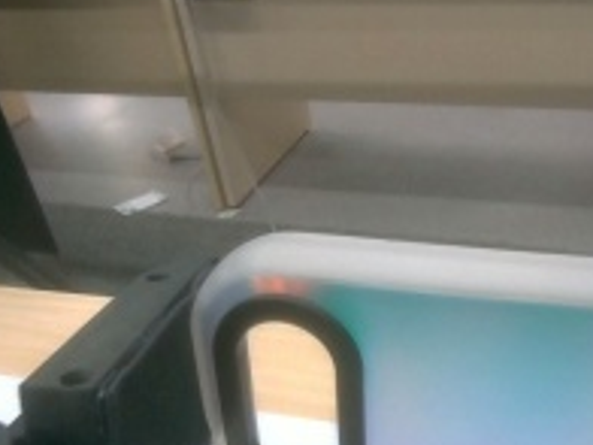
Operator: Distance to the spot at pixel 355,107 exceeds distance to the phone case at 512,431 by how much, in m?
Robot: 2.35
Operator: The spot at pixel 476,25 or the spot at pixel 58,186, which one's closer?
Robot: spot at pixel 476,25
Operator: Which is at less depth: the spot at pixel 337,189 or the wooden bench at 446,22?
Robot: wooden bench at 446,22
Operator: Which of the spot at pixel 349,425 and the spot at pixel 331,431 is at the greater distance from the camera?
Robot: spot at pixel 331,431
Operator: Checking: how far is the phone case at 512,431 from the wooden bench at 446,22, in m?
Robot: 1.44
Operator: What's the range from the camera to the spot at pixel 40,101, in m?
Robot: 2.92
